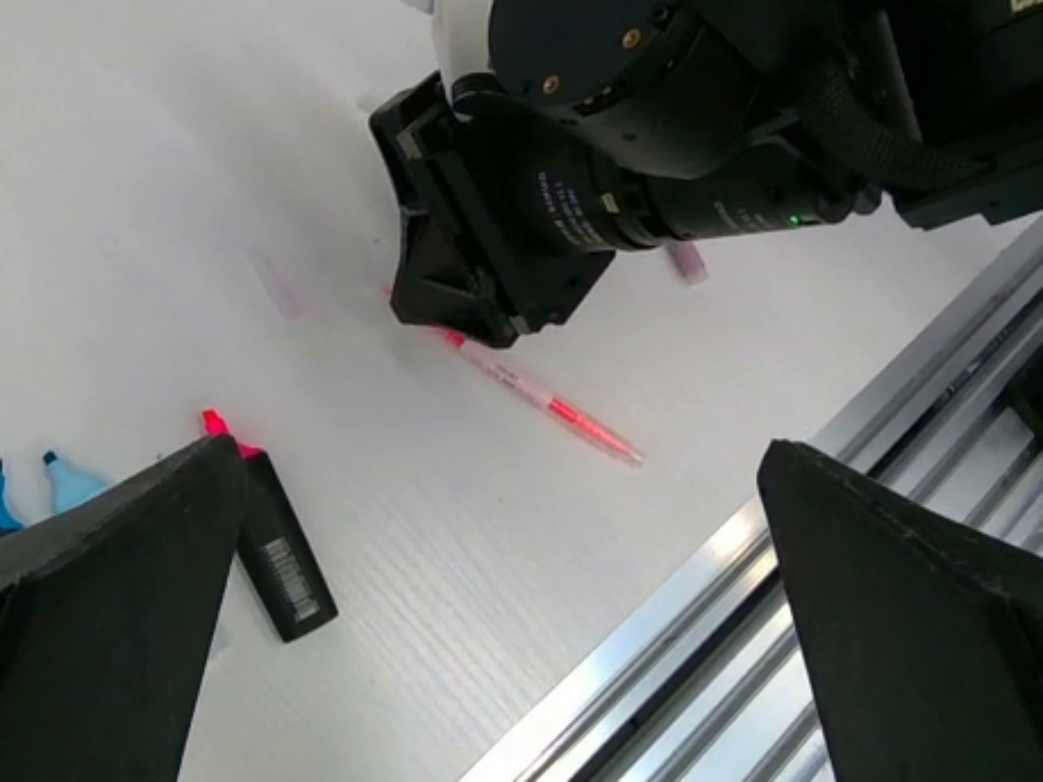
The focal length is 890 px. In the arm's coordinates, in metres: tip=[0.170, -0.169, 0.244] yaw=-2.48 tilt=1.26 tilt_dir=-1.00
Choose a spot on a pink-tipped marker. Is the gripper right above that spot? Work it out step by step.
Pink-tipped marker: at (521, 385)
Spot straight below the gripper: (356, 605)
Gap right in the image ~ 0.068 m
Gap up in the image ~ 0.100 m
Image right, in the arm's axes = (cos(yaw), sin(yaw)) = (cos(-2.48), sin(-2.48)) = (-0.789, -0.614)
Image up, in the arm's axes = (-sin(yaw), cos(yaw)) = (0.614, -0.789)
Move = gap right * image right + gap up * image up = 0.068 * (-0.789, -0.614) + 0.100 * (0.614, -0.789) = (0.008, -0.121) m
Goal = tip + move = (0.170, -0.169) + (0.008, -0.121) = (0.178, -0.290) m
Distance to move = sqrt(0.008**2 + (-0.121)**2) = 0.121 m
Lined up (within 0.02 m)? 0.121 >= 0.02, so no
